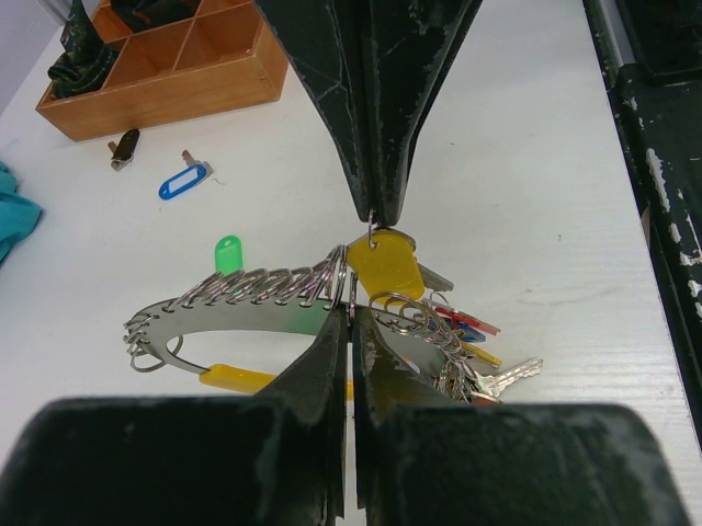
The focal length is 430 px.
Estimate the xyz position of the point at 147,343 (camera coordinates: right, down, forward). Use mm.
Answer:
(-84, 33, 171)

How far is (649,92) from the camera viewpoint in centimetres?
28.1

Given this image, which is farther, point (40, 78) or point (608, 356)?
point (40, 78)

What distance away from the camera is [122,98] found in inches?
16.11

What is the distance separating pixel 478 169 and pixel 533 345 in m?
0.13

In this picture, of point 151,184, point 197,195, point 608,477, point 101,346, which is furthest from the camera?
point 151,184

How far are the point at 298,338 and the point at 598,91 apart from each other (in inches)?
10.49

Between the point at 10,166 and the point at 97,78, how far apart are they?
6.81 inches

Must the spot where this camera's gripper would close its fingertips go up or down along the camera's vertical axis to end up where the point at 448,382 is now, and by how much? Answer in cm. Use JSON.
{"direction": "down", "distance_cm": 3.1}

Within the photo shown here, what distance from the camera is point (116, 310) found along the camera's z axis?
33.3 centimetres

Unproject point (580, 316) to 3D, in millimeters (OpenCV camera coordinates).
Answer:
(120, 29, 229)

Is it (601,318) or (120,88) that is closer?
(601,318)

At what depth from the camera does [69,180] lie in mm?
442

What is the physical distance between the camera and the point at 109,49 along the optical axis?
0.44 meters

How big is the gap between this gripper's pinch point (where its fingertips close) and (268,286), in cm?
3.1

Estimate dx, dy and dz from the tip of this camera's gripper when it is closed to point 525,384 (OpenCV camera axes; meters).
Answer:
(0.090, 0.044, 0.072)

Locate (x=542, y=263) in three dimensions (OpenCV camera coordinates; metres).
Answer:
(0.108, 0.001, 0.249)

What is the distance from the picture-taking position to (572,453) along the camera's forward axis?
0.03m

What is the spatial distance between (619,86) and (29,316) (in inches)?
19.52

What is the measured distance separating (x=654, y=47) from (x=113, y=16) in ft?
1.82

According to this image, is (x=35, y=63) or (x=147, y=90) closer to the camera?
(x=147, y=90)

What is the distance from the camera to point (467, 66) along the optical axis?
0.34 meters

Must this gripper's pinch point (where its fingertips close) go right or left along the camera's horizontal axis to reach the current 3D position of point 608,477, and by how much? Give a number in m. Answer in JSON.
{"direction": "right", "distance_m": 0.020}

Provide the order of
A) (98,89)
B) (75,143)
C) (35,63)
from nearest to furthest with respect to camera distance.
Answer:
(98,89), (75,143), (35,63)

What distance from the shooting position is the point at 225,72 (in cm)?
37.3

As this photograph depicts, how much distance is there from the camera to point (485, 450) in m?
0.03

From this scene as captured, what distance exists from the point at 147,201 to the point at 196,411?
400 millimetres
